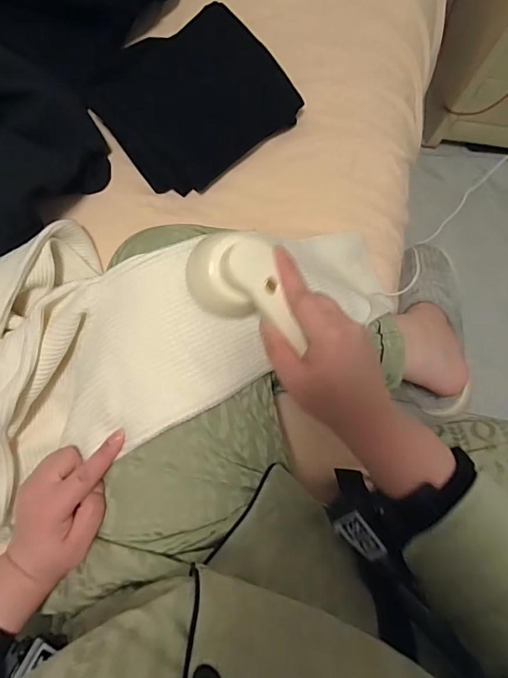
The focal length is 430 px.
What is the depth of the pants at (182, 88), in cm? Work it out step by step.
Opposite edges: (124, 152), (267, 49)
Real size: about 27.0 cm
Apparent size = sqrt((267 - 124)^2 + (152 - 49)^2) = 176 px
Distance from the camera = focal length * real size / apparent size = 430 * 27.0 / 176 = 66.0 cm
